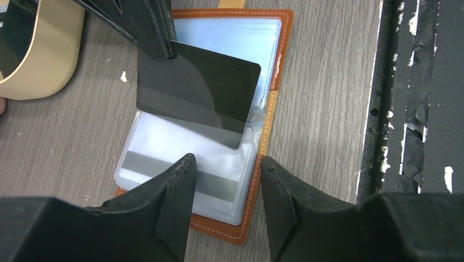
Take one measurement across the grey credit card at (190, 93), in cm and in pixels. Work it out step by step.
Real size ≈ 4.7 cm
Endpoints: (183, 120), (203, 49)
Size in pixels = √((203 - 183)² + (120 - 49)²) = 74 px
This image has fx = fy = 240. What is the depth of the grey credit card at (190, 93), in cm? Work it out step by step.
Depth = focal length · real size / size in pixels = 240 · 4.7 / 74 = 15.2 cm
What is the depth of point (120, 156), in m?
0.189
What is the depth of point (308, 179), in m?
0.143
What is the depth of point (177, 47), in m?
0.145
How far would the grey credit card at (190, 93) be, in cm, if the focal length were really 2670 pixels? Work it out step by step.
Depth = focal length · real size / size in pixels = 2670 · 4.7 / 74 = 169.6 cm
